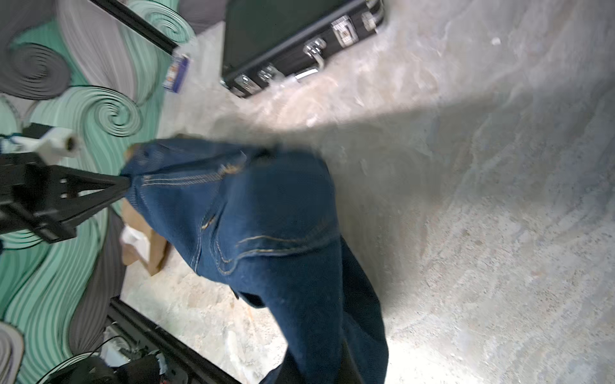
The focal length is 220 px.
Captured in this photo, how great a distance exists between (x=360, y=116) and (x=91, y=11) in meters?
0.765

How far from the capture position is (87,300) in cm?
56.1

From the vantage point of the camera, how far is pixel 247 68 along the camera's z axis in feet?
1.165

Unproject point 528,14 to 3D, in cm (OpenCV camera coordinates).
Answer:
(23.1, -17.4, 22.7)

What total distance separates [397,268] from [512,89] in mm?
211

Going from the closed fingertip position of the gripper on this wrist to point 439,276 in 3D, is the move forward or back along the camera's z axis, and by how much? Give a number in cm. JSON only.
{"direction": "forward", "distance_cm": 12.8}

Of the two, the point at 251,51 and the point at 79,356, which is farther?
the point at 79,356

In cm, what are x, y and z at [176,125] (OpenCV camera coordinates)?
(-33.8, -15.4, 54.4)

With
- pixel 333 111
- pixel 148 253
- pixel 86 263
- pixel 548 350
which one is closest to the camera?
pixel 548 350

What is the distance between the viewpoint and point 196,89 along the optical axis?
53.0cm

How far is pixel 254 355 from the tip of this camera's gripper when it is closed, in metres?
0.287

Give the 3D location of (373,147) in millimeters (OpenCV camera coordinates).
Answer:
(82, -52, 279)

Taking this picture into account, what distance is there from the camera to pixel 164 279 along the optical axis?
17.65 inches

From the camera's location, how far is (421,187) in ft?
0.804

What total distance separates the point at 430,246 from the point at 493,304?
6.8cm

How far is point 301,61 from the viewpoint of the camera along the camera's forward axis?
340 millimetres

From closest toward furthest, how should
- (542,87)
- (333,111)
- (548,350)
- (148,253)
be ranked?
(548,350), (542,87), (333,111), (148,253)

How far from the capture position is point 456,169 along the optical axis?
0.761 feet

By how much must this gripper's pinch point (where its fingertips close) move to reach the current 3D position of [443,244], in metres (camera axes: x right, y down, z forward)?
(0.139, 0.002, 0.131)

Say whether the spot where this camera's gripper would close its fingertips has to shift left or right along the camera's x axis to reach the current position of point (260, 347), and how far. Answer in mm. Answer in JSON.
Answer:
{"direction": "left", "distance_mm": 71}

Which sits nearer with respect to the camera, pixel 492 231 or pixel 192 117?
pixel 492 231

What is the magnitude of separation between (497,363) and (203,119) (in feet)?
1.904

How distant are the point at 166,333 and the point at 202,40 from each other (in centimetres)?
64.1

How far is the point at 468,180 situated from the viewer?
22.5 cm

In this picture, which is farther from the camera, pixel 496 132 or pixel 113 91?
pixel 113 91

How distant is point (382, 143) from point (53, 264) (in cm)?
77.3

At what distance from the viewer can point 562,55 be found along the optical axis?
0.682 feet
